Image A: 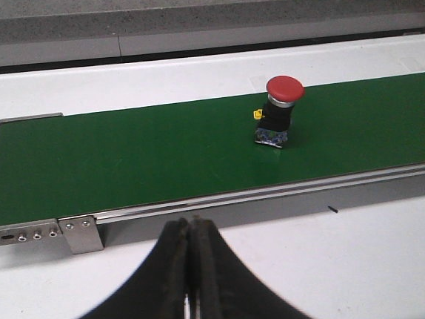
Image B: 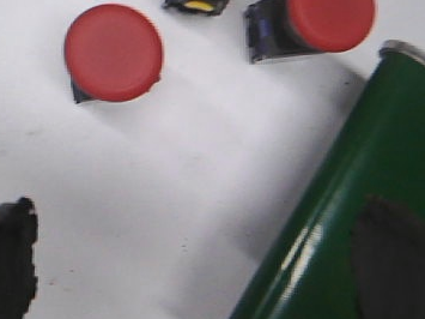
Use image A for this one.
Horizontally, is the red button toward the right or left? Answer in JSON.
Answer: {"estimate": "right"}
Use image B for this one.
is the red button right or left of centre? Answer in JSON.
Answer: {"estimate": "left"}
